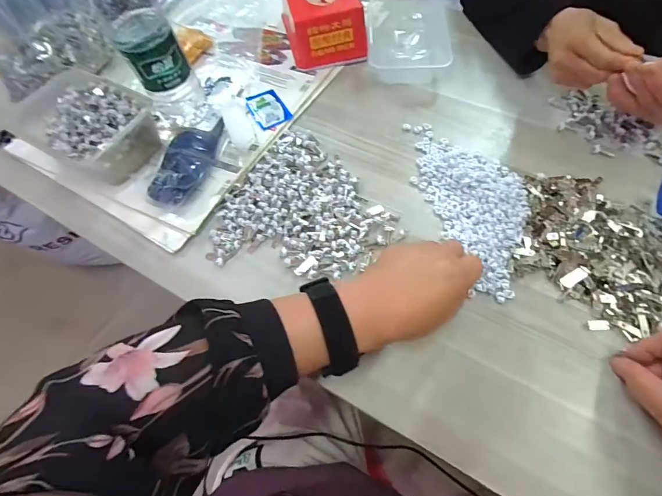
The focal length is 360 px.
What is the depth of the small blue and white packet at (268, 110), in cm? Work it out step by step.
Opposite edges: (257, 93), (278, 126)
Physical size ≈ 5.2 cm
Size in the image = √((278 - 257)² + (126 - 93)²) = 39 px
Depth = focal length · physical size / size in the image = 360 · 5.2 / 39 = 48.0 cm
